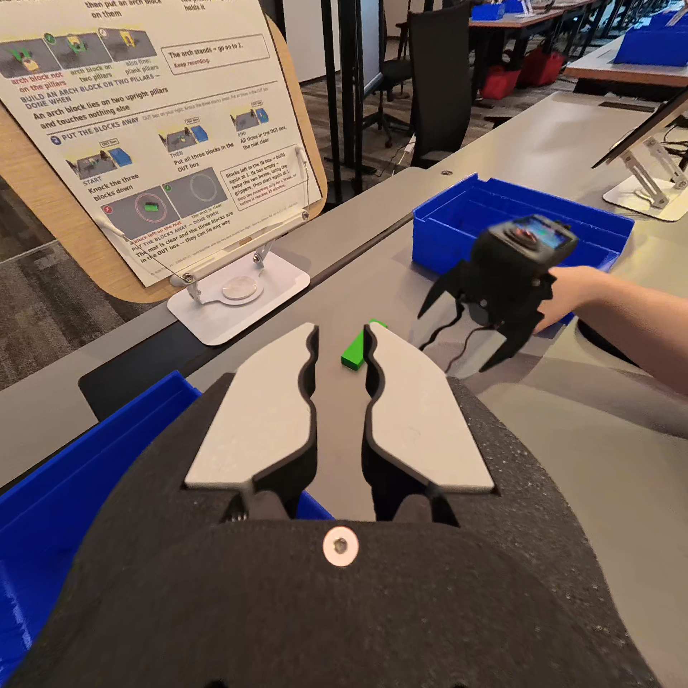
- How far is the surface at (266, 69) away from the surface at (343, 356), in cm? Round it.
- Approx. 37 centimetres.
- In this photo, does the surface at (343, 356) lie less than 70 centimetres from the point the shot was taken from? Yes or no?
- Yes.
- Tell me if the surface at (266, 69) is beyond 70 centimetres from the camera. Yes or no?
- No.
